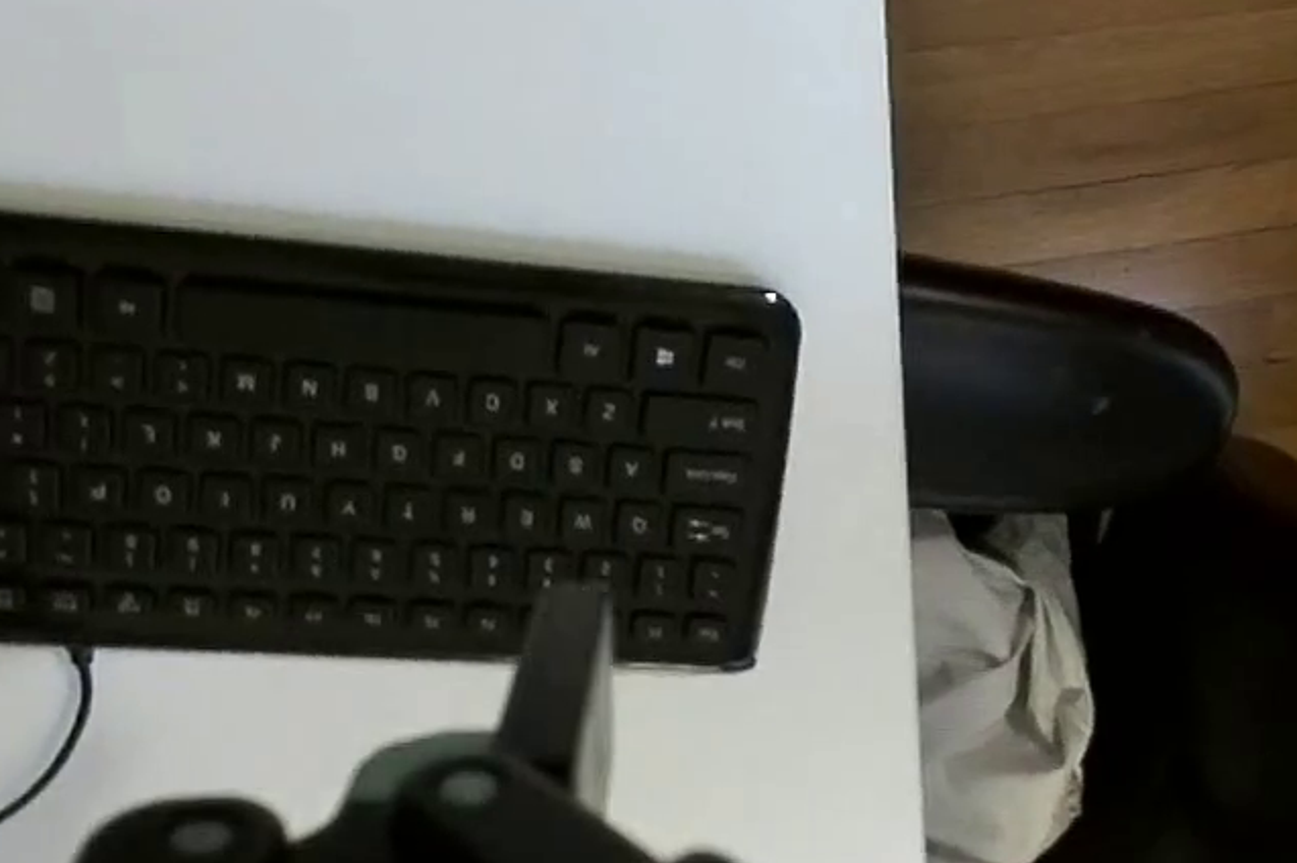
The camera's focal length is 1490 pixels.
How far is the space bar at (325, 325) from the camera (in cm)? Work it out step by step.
Actual size: about 11.4 cm
Edges: (177, 311), (552, 347)
Size in the image = sqrt((552 - 177)^2 + (347 - 311)^2) = 377 px
Depth = focal length * actual size / size in the image = 1490 * 11.4 / 377 = 45.1 cm
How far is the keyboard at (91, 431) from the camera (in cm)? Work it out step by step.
Actual size: about 13.4 cm
Edges: (78, 642), (104, 225)
Size in the image = sqrt((104 - 78)^2 + (642 - 225)^2) = 418 px
Depth = focal length * actual size / size in the image = 1490 * 13.4 / 418 = 47.8 cm
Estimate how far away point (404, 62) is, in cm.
45.6
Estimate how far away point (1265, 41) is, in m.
1.256
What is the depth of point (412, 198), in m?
0.471
